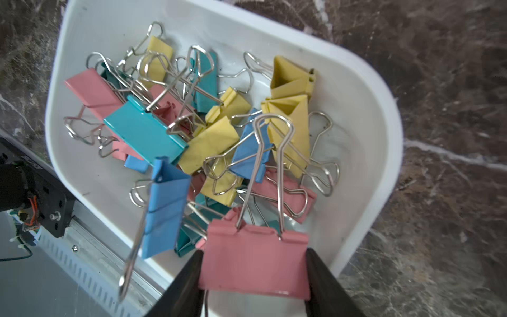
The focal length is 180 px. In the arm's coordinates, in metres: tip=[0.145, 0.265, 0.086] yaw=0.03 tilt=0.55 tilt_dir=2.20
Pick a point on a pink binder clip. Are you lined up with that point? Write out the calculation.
Pink binder clip: pixel (255, 269)
Spot straight below the gripper: (252, 260)
Error right in the picture ≈ 0.006 m
Error up in the picture ≈ 0.005 m (as if seen from straight overhead; perspective puts the point's pixel below the landing spot)
Picture right, in the arm's axes = (cos(yaw), sin(yaw)) = (cos(0.03), sin(0.03)) = (1.000, 0.030)
Picture up, in the arm's axes = (-sin(yaw), cos(yaw)) = (-0.030, 1.000)
Move = error right × picture right + error up × picture up = 0.006 × (1.000, 0.030) + 0.005 × (-0.030, 1.000) = (0.006, 0.005) m
New position = tip + move = (0.145, 0.265) + (0.006, 0.005) = (0.151, 0.270) m
Distance to move = √(0.006² + 0.005²) = 0.008 m
Lined up (within 0.02 m)? 0.008 < 0.02, so yes
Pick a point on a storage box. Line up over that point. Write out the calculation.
Storage box: pixel (378, 115)
Spot straight below the gripper: (252, 260)
Error right in the picture ≈ 0.058 m
Error up in the picture ≈ 0.069 m
Picture right, in the arm's axes = (cos(yaw), sin(yaw)) = (cos(0.03), sin(0.03)) = (1.000, 0.030)
Picture up, in the arm's axes = (-sin(yaw), cos(yaw)) = (-0.030, 1.000)
Move = error right × picture right + error up × picture up = 0.058 × (1.000, 0.030) + 0.069 × (-0.030, 1.000) = (0.056, 0.071) m
New position = tip + move = (0.145, 0.265) + (0.056, 0.071) = (0.201, 0.336) m
Distance to move = √(0.056² + 0.071²) = 0.090 m
Lined up before moving (within 0.02 m)? 0.090 ≥ 0.02, so no
